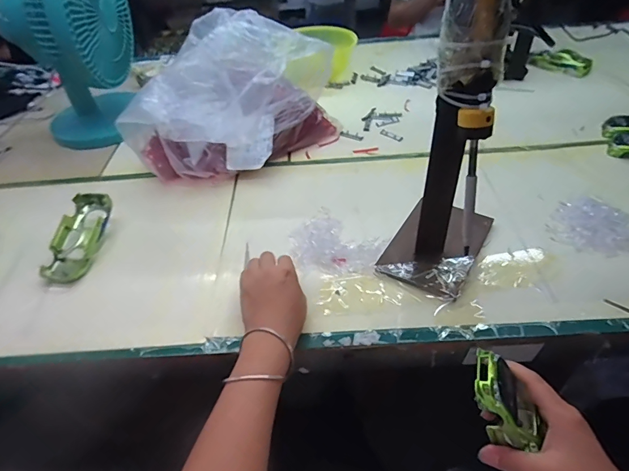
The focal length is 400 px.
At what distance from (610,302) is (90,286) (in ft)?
1.982

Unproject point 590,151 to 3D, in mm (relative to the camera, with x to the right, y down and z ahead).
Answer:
(436, -133, 625)

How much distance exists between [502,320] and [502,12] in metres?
0.298

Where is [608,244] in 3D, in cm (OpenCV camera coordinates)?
(36.0, 1.1, 48.5)

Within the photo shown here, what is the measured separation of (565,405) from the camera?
1.044 feet

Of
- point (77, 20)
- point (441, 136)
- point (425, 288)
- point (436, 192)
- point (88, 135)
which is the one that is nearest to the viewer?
point (441, 136)

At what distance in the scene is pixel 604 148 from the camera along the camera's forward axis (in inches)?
24.59

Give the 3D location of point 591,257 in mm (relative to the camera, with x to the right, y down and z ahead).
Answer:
(334, 26, 478)

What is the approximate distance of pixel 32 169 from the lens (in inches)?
28.48

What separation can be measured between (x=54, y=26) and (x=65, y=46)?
0.091 ft

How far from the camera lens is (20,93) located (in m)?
0.877

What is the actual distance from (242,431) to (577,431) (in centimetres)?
26.3

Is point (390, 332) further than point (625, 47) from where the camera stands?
No

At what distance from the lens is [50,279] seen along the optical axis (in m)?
0.499

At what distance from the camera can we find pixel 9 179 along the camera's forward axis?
0.704 meters

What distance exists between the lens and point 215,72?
0.502m

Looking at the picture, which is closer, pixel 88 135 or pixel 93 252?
pixel 93 252

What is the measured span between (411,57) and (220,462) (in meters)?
0.875

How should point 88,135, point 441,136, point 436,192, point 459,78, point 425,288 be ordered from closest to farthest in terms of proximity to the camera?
point 459,78, point 441,136, point 436,192, point 425,288, point 88,135

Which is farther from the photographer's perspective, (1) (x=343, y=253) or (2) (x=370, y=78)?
(2) (x=370, y=78)

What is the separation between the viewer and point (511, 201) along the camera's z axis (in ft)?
1.776

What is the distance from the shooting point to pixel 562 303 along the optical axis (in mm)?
439

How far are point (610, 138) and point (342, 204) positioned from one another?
445mm
